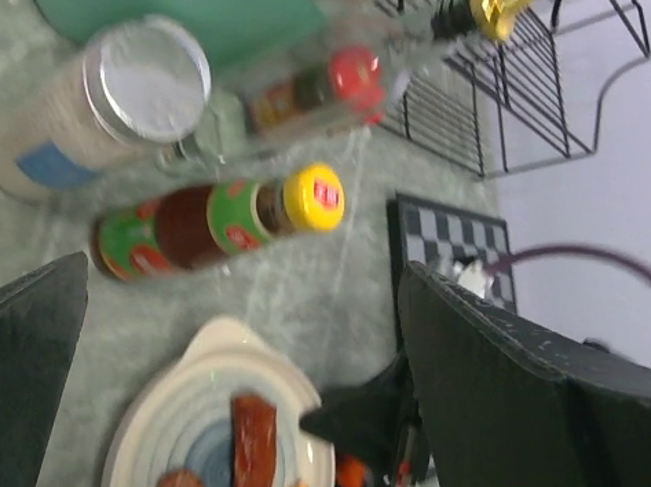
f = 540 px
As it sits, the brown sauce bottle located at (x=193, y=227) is 191 millimeters tall.
